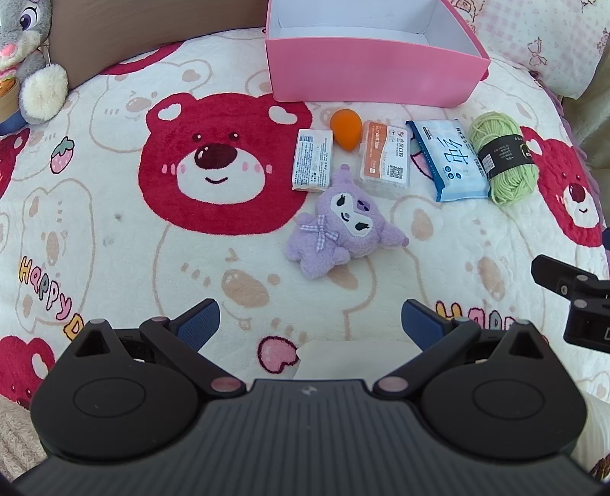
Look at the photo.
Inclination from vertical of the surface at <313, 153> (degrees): 89°
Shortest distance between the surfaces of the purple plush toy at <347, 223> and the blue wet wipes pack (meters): 0.08 metres
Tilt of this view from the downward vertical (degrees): 18°
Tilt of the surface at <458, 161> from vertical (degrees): 85°
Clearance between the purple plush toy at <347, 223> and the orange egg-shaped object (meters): 0.04 metres
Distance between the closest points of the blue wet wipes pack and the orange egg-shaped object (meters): 0.07 metres
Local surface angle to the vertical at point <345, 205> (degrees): 81°
